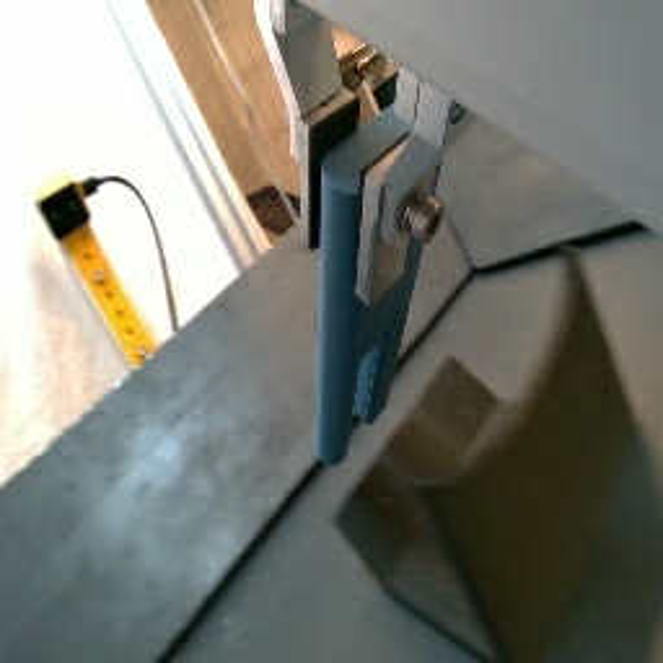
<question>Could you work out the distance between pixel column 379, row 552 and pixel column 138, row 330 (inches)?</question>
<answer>14.7 in</answer>
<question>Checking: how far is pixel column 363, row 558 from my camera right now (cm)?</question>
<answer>22.0 cm</answer>
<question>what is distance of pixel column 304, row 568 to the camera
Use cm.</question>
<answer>28.1 cm</answer>
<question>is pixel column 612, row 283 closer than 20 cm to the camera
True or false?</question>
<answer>false</answer>
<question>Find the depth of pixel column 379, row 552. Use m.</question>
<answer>0.220 m</answer>
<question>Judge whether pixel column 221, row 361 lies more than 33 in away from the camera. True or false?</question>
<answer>false</answer>
